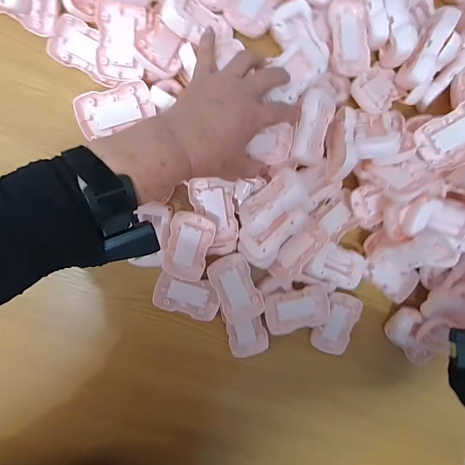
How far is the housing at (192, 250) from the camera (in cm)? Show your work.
Edges: (198, 214), (179, 279)
Physical span ~ 8.5 cm
Span in pixels = sqrt((198 - 179)**2 + (279 - 214)**2) = 68 px
Focal length ~ 320 px
Distance from the camera = focal length * physical span / span in pixels = 320 * 8.5 / 68 = 40.0 cm
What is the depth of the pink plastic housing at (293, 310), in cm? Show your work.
Edges: (265, 317), (329, 304)
Physical span ~ 9.0 cm
Span in pixels = sqrt((329 - 265)**2 + (317 - 304)**2) = 65 px
Distance from the camera = focal length * physical span / span in pixels = 320 * 9.0 / 65 = 44.3 cm
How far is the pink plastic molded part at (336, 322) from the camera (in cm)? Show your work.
Edges: (351, 295), (322, 352)
Physical span ~ 9.3 cm
Span in pixels = sqrt((351 - 322)**2 + (352 - 295)**2) = 64 px
Distance from the camera = focal length * physical span / span in pixels = 320 * 9.3 / 64 = 46.5 cm
